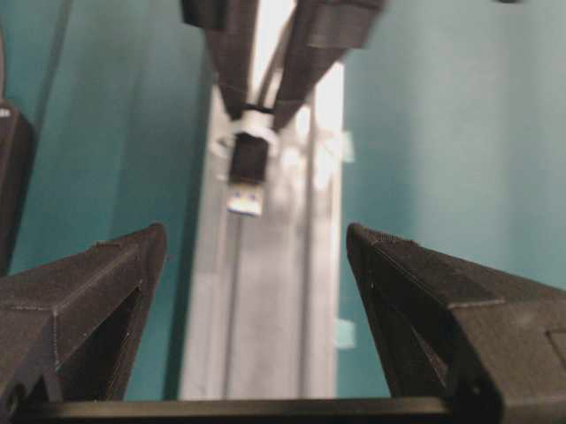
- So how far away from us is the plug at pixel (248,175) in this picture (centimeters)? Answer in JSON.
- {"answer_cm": 21.2}
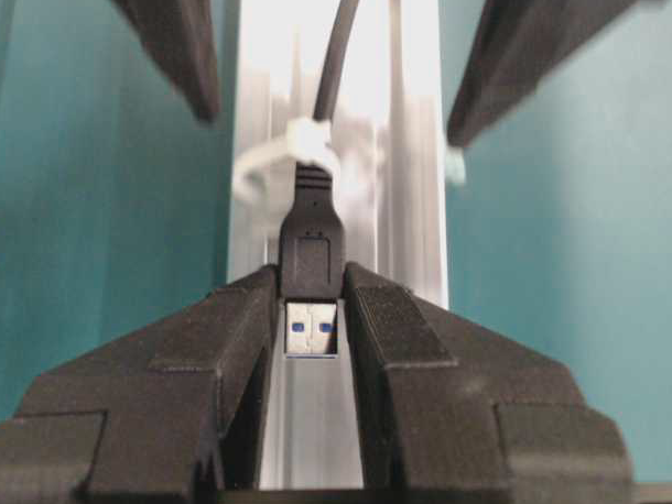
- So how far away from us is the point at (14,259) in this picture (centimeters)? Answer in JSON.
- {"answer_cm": 21.9}
